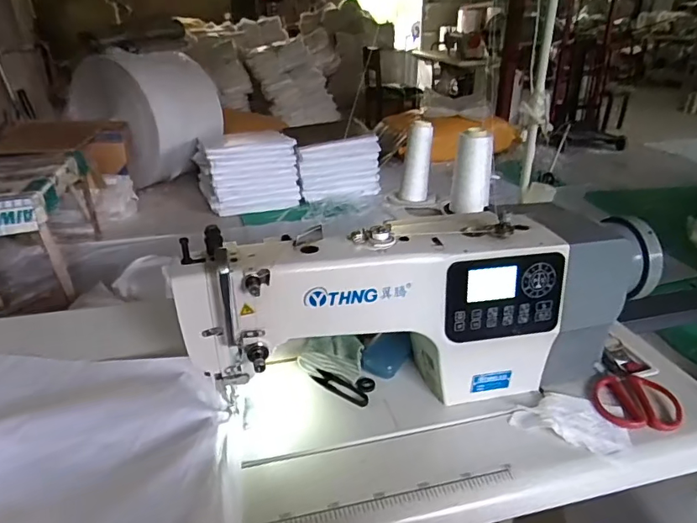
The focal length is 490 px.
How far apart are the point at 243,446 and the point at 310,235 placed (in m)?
0.267

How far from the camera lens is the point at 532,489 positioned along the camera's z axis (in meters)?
0.554

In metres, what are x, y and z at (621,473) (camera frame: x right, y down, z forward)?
(0.319, 0.247, 0.574)

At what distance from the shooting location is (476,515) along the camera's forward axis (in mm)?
529

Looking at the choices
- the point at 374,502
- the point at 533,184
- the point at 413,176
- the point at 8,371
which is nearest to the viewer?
the point at 374,502

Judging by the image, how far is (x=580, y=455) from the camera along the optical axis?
590 mm

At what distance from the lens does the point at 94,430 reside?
607mm

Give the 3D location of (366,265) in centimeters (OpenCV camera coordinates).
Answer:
(2.0, 0.4, 55.2)

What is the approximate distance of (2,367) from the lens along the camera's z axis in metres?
0.724

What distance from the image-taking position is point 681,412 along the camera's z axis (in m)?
0.641

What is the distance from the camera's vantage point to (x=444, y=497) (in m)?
0.548

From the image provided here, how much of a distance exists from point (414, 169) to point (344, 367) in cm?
52.6

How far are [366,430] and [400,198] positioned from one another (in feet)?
1.966

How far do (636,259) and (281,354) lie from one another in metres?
0.520

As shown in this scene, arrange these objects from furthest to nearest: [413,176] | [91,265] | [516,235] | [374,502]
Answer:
[91,265], [413,176], [516,235], [374,502]

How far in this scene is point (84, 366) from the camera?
0.734 meters

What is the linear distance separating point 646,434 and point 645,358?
15.9 centimetres

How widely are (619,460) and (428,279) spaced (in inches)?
12.33

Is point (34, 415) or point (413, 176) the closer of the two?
point (34, 415)

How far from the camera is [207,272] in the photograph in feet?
1.711

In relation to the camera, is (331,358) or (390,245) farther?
(331,358)

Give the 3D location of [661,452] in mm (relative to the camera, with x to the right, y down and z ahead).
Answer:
(386, 235, 606)

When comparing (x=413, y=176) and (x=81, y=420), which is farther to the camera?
(x=413, y=176)
